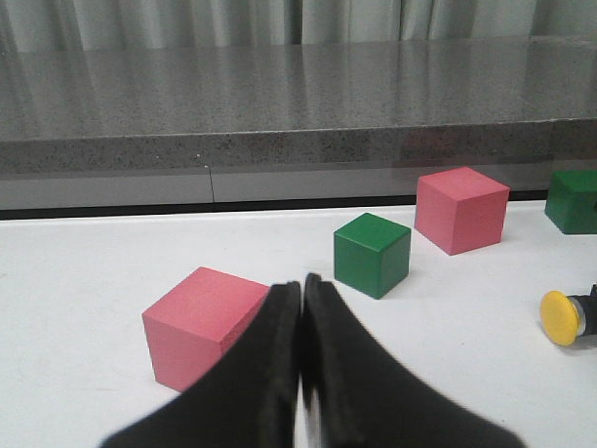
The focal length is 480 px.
Question: What's the length of the vector from the spot at (527,443) to the pink cube at (208,323)? Round it.
Answer: 8 inches

Question: Is the pink cube at (208,323) more than 5.2 inches from where the picture was taken?
Answer: yes

Question: What is the distance between the camera and the spot at (527,443)? Round it.
Answer: 11 inches

Question: depth from camera for the spot at (588,259)
Round it.
Answer: 18 inches

Question: Which is the far one, the spot at (204,326) or the spot at (240,8)?
Answer: the spot at (240,8)

Question: hey which is further back, the spot at (469,39) or the spot at (433,245)
Answer: the spot at (469,39)

